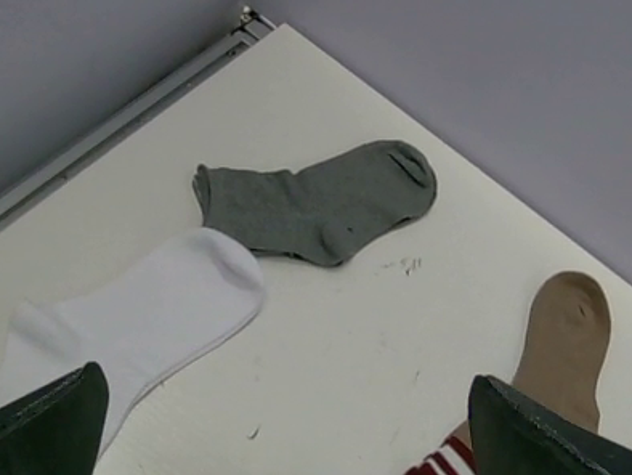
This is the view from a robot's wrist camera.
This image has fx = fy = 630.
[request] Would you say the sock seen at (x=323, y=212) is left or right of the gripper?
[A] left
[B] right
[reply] [B]
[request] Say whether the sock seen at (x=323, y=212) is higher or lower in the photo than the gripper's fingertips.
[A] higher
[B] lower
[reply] [A]
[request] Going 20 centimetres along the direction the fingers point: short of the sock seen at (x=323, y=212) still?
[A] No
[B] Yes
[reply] [B]
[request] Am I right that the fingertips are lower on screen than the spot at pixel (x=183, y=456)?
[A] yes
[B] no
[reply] [B]
